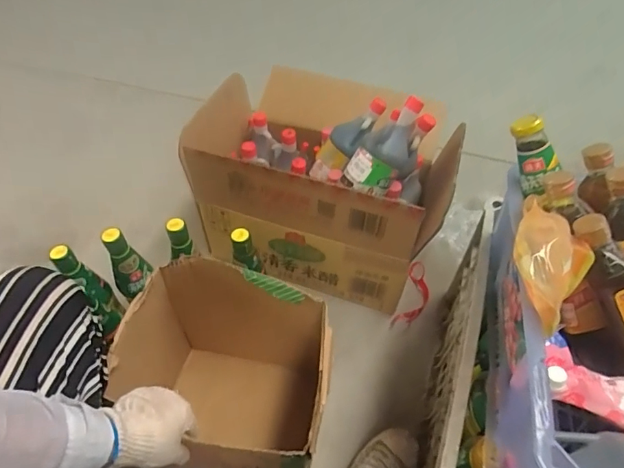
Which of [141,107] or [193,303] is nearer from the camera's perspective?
[193,303]

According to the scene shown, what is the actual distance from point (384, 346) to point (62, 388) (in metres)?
0.579

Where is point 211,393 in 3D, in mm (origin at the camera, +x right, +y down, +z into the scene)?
(-190, 300, 843)

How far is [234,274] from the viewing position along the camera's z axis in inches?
26.75

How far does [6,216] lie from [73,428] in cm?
95.8

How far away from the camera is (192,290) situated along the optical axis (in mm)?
723

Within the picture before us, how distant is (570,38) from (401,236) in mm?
1567

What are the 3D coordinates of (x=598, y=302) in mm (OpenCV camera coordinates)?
(361, 86, 564)

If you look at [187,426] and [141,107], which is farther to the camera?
[141,107]

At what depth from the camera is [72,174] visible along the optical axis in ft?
3.835

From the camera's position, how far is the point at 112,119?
1.099 meters

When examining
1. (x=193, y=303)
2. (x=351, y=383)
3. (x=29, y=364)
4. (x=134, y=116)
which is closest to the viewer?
(x=29, y=364)

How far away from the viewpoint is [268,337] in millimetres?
757

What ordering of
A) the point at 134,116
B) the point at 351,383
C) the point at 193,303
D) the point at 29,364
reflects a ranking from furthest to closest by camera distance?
the point at 134,116 > the point at 351,383 > the point at 193,303 > the point at 29,364

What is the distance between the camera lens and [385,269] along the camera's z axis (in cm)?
81.1

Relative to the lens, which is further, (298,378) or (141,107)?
(141,107)

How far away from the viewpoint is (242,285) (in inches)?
27.18

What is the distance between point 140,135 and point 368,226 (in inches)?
26.55

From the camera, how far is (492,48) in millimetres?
1779

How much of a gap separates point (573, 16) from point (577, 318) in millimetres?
1681

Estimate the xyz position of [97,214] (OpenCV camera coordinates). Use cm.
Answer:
(-56.5, -5.1, 117.7)

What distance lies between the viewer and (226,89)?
89.0 cm

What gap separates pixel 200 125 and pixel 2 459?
68.0cm
